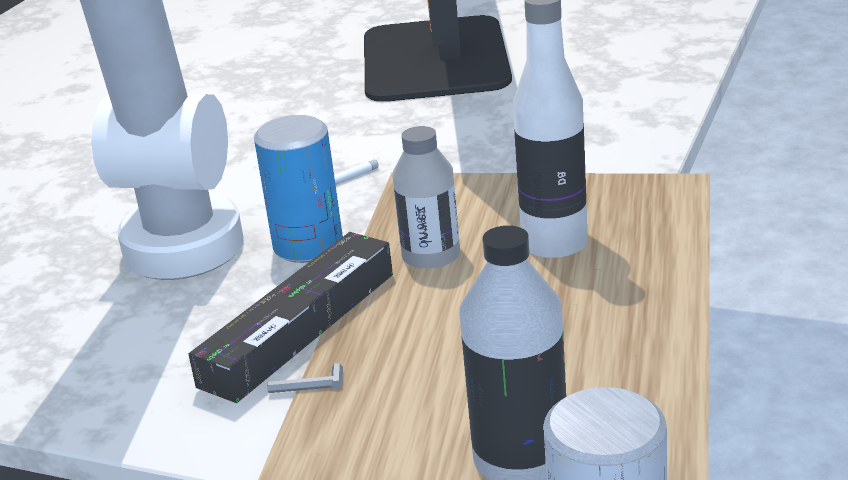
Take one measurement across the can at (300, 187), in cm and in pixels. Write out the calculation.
Real size ≈ 6.4 cm
Edge pixels: (263, 194), (334, 182)
Size in pixels = √((334 - 263)² + (194 - 182)²) = 72 px
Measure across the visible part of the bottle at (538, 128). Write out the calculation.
Real size ≈ 5.9 cm
Edge pixels: (514, 130), (583, 126)
Size in pixels = √((583 - 514)² + (130 - 126)²) = 69 px
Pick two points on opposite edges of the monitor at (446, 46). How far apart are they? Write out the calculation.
Real size ≈ 16.9 cm
Edge pixels: (364, 55), (503, 41)
Size in pixels = √((503 - 364)² + (55 - 41)²) = 140 px
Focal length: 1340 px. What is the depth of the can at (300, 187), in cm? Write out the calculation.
Distance = focal length · real size / size in pixels = 1340 · 6.4 / 72 = 119.1 cm
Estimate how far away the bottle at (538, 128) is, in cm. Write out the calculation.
Distance = focal length · real size / size in pixels = 1340 · 5.9 / 69 = 114.6 cm
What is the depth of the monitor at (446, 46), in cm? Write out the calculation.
Distance = focal length · real size / size in pixels = 1340 · 16.9 / 140 = 161.8 cm
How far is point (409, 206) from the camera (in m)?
1.170
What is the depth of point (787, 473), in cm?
214.1
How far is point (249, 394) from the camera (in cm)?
106.2
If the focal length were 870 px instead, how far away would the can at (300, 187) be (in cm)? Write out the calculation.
Distance = focal length · real size / size in pixels = 870 · 6.4 / 72 = 77.3 cm
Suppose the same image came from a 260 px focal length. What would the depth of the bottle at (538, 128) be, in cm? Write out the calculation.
Distance = focal length · real size / size in pixels = 260 · 5.9 / 69 = 22.2 cm
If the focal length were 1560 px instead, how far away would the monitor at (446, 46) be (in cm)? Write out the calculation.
Distance = focal length · real size / size in pixels = 1560 · 16.9 / 140 = 188.3 cm
